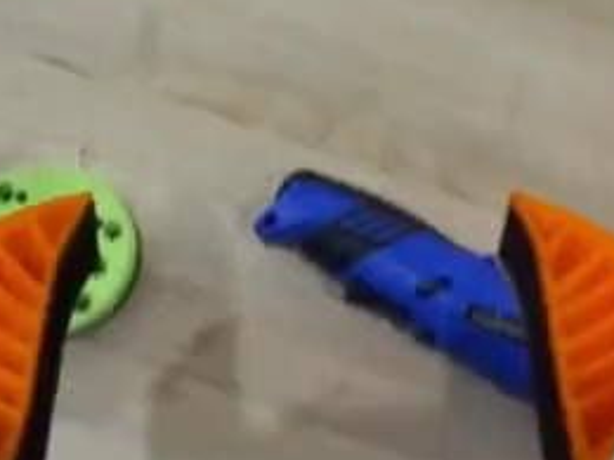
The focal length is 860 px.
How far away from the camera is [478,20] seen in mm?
503

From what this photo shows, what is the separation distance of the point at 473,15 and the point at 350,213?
6.28 inches

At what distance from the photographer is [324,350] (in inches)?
17.70

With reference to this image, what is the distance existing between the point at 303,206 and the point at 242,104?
83mm

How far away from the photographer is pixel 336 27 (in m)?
0.492

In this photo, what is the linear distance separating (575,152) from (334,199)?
0.499 feet

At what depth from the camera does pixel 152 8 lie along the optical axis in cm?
48.3

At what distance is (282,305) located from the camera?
17.80 inches

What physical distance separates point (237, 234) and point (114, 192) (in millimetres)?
68

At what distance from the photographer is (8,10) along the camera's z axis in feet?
1.551

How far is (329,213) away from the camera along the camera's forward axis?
1.398 feet

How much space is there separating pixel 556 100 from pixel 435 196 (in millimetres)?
94

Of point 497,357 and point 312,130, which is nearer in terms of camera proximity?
point 497,357

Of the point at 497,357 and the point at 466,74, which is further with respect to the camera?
the point at 466,74

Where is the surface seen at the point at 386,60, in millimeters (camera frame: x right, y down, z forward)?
(45, -98, 490)

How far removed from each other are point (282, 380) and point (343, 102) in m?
0.156

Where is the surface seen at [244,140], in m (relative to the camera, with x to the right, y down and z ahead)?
(-0.034, -0.049, 0.470)

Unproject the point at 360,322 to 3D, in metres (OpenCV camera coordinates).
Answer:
(0.027, 0.047, 0.455)

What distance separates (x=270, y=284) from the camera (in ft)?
1.490

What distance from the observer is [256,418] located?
438 mm
